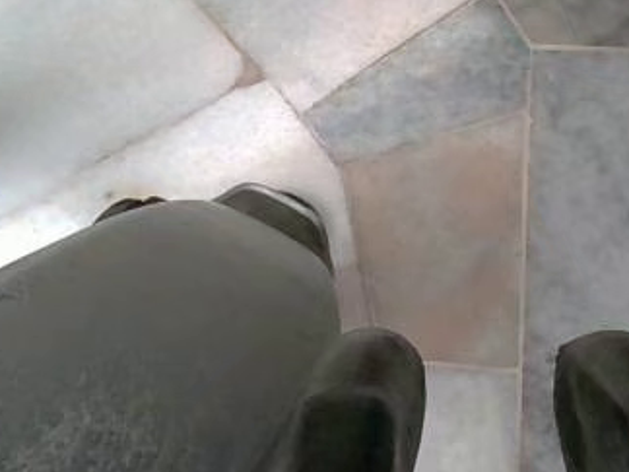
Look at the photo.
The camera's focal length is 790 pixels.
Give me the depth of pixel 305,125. about 23.7 inches
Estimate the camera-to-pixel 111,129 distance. about 23.8 inches
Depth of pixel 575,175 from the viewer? about 23.6 inches
